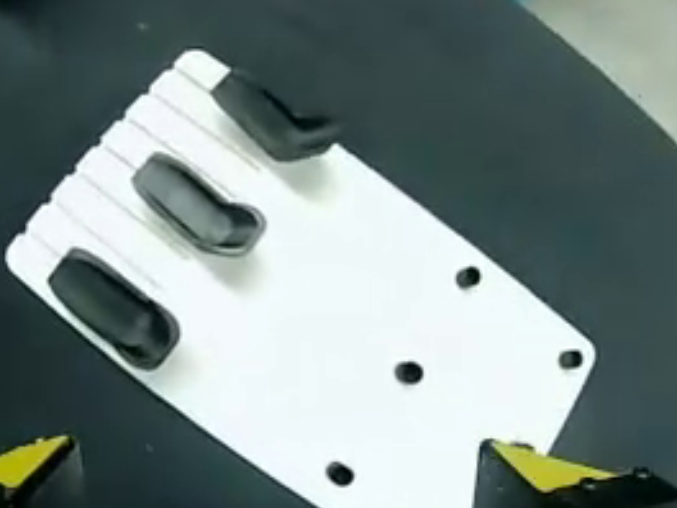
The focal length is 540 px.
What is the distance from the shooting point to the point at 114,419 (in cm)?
24.0

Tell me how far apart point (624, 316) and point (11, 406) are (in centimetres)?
36.3

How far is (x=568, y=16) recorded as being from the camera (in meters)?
1.432

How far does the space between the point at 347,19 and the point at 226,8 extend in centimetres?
7.7

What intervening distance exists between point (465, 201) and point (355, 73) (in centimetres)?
10.1

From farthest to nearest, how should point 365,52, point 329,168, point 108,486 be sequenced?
point 365,52 → point 329,168 → point 108,486

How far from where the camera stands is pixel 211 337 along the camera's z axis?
25.4cm

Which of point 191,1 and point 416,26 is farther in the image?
point 416,26

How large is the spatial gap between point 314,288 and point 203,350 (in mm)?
62

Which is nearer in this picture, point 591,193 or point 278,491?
point 278,491

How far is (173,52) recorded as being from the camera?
11.53 inches

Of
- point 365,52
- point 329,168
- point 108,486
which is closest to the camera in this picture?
point 108,486

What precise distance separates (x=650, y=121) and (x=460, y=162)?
0.188 metres

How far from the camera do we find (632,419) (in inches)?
11.87

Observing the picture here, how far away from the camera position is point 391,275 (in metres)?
0.280

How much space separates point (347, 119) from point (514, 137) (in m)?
0.110

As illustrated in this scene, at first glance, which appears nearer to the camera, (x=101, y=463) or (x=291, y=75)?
(x=101, y=463)

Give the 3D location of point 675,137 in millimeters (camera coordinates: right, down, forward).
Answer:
(1063, -355, 1429)

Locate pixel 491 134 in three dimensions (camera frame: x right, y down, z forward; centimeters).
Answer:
(9.6, -7.4, 32.5)

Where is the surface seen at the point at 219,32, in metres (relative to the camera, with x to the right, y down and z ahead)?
(-0.070, -0.135, 0.302)

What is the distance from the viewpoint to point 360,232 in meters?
0.282

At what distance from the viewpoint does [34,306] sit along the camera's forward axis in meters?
0.244

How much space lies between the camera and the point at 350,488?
0.821 ft
